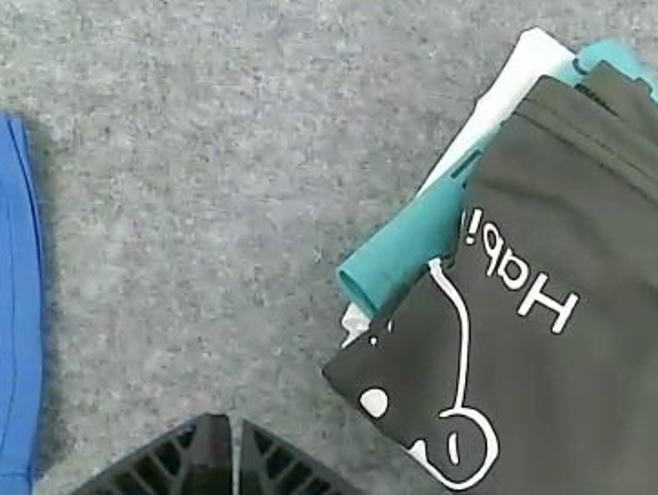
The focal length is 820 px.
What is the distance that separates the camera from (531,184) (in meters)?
0.311

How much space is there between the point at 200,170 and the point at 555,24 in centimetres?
17.9

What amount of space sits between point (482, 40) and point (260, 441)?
29.0cm

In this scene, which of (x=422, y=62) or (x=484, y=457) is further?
(x=422, y=62)

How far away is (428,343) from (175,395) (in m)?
0.098

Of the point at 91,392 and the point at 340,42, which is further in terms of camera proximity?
the point at 340,42

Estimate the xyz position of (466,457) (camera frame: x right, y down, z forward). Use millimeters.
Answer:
(48, 73, 283)

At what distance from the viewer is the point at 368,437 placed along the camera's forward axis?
0.321 meters

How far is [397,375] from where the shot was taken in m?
0.291

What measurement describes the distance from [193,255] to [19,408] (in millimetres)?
88

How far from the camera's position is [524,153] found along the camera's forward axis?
1.026 feet

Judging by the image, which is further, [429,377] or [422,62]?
[422,62]

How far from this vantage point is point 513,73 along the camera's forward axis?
370mm

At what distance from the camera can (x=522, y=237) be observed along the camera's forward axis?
306mm

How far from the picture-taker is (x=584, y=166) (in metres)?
0.312

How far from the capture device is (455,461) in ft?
0.931

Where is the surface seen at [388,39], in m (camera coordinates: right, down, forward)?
(0.026, -0.091, 0.368)

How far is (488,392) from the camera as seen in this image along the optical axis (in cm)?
28.8

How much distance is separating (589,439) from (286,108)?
17.7 cm

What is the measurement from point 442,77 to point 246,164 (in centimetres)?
9.8

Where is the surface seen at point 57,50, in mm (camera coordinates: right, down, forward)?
(-109, -79, 332)
